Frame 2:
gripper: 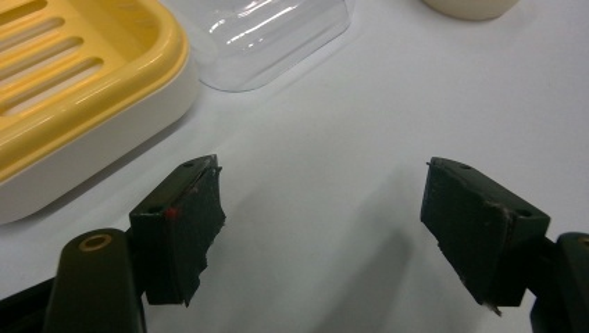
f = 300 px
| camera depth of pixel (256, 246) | 10.9 centimetres |
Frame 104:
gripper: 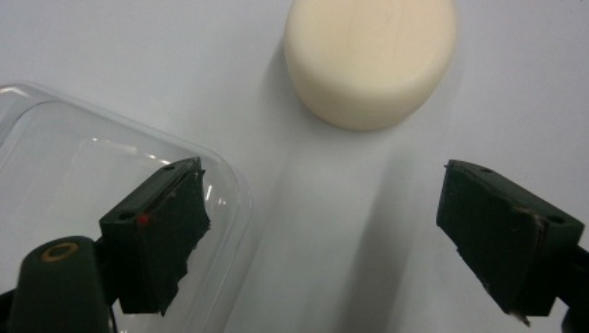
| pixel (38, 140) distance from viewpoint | 15.3 centimetres |
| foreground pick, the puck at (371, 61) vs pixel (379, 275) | the puck at (371, 61) |
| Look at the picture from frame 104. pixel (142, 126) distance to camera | 14.8 centimetres |
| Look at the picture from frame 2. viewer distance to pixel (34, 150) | 8.4 centimetres |
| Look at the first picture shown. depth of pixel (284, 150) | 12.7 centimetres |
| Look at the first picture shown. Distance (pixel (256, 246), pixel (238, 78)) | 7.9 centimetres |
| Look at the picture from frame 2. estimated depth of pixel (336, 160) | 12.6 centimetres |
